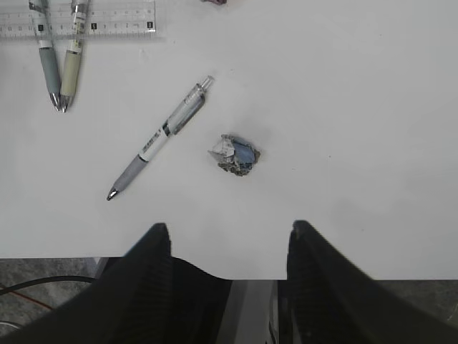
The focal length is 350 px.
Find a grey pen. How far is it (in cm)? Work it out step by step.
Position in the image: (188, 107)
Endpoints: (110, 199), (213, 78)
Apparent span = √((213 − 110)² + (199 − 78)²) = 159 px
True span ≈ 14.8 cm
Depth = focal length × true span / apparent span = 350 × 14.8 / 159 = 32.6 cm
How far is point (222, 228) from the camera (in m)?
0.327
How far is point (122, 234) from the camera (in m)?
0.345
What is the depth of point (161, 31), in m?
0.305
